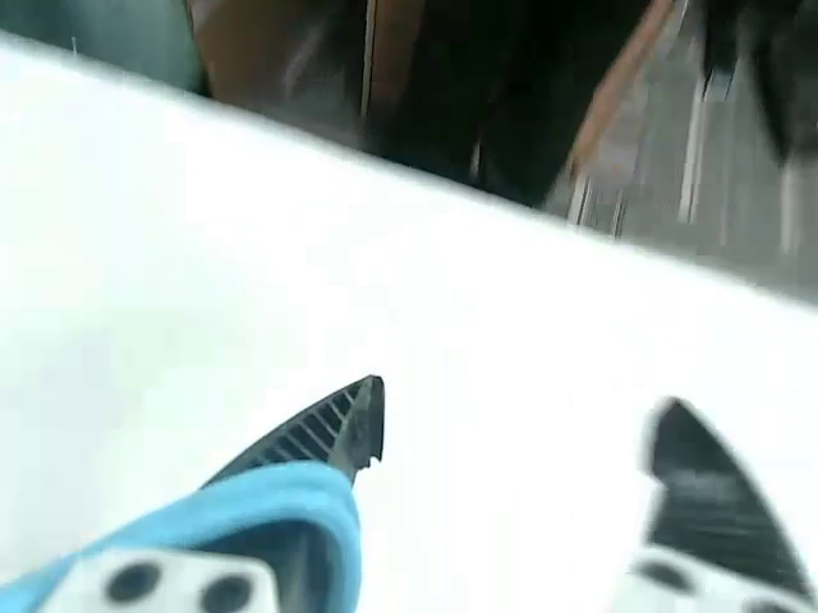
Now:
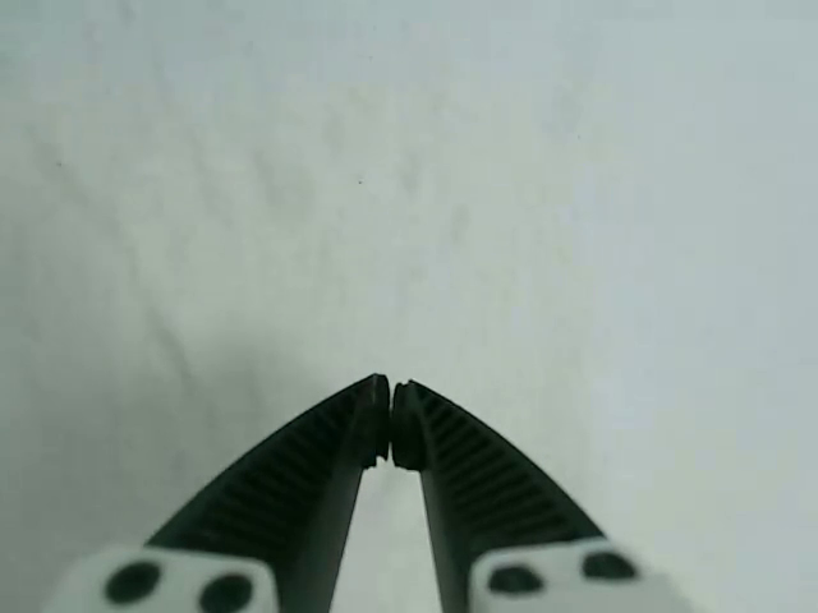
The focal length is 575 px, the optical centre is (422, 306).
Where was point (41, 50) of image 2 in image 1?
out of view
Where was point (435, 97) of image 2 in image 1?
out of view
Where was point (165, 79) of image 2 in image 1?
out of view
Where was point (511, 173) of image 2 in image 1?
out of view
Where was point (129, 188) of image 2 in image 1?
out of view
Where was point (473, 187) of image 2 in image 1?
out of view
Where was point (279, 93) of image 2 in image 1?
out of view
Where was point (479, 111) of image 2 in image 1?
out of view
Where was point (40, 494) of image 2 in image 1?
out of view
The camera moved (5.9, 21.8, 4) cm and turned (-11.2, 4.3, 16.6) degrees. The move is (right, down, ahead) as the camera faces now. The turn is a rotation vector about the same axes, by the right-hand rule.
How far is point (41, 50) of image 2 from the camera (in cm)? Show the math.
Match in image 1: out of view, so can't triangulate
Depth ~ 21.7 cm
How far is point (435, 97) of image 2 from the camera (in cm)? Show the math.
Match in image 1: out of view, so can't triangulate
Depth ~ 22.9 cm
